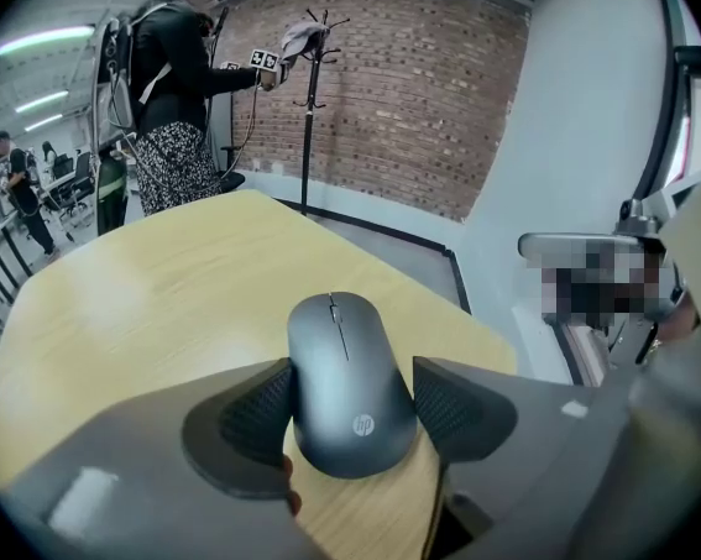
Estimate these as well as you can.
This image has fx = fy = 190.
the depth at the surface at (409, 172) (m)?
~1.468 m

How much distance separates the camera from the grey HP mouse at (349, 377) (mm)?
~81 mm

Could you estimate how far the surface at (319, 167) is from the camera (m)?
~1.642 m

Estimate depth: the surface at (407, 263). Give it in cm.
~161.3 cm

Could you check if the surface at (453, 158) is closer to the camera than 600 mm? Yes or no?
no

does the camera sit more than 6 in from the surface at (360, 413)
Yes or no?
no

